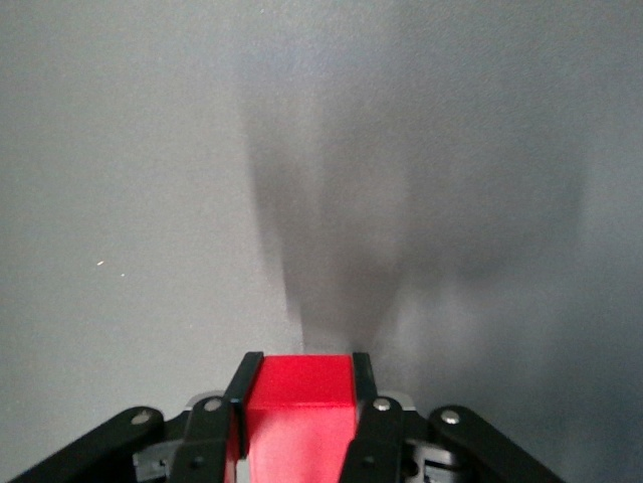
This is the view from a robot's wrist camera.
Looking at pixel (4,349) and pixel (471,284), the one further back is pixel (4,349).
From where the picture was taken, pixel (386,309) is about 6.9 in away.
The actual distance between pixel (195,457) and pixel (386,309) is close to 4.2 in.
The distance separating pixel (4,349) and pixel (292,365) is roughly 7.2 in.
A string stretched from pixel (626,52) to pixel (93,143) would measure 8.7 in.
